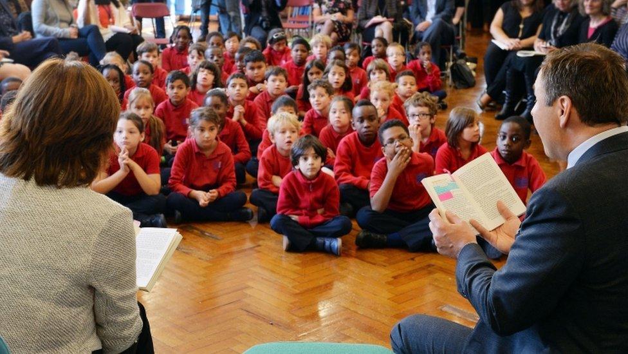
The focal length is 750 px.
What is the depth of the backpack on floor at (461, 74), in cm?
755.9
